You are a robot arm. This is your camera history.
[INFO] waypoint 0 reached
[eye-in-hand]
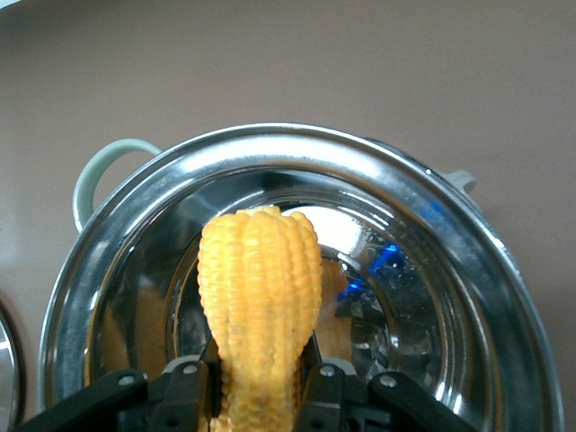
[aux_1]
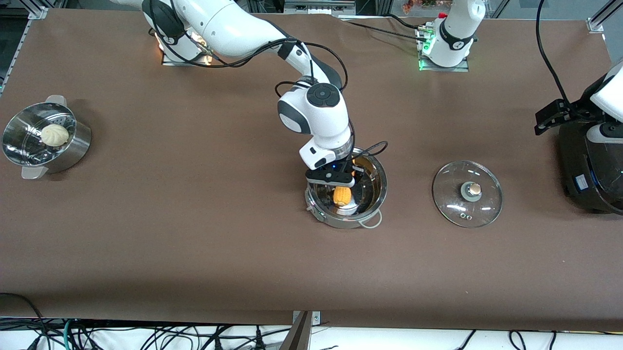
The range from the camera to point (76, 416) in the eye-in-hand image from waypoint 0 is 9 centimeters.
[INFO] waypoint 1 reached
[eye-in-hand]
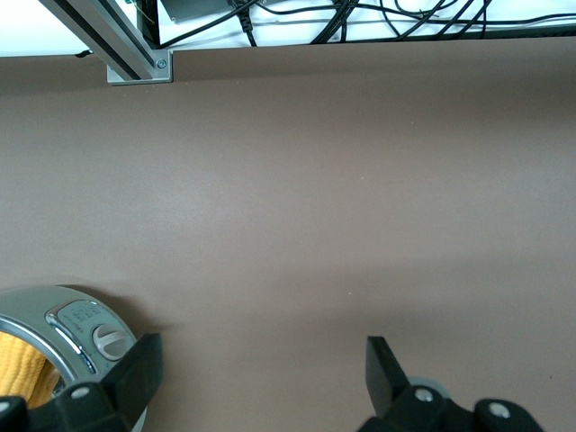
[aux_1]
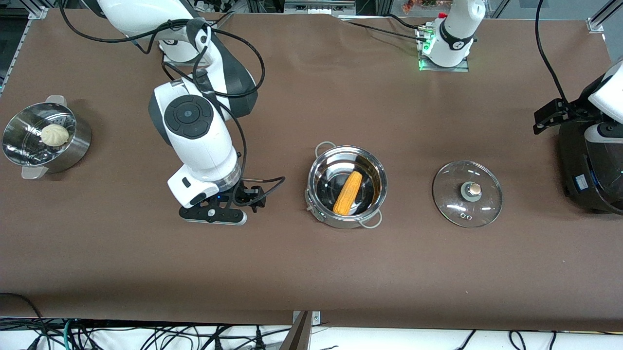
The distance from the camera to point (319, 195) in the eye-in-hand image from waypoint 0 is 20 centimeters.
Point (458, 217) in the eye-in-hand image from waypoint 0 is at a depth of 14 centimeters.
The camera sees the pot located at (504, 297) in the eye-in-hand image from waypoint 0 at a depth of 13 centimeters.
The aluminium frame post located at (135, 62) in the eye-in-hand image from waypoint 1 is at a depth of 39 centimeters.
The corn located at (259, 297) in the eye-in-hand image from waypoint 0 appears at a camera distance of 13 centimeters.
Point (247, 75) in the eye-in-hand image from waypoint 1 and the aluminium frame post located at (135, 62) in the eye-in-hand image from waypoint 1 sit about 13 centimeters from each other.
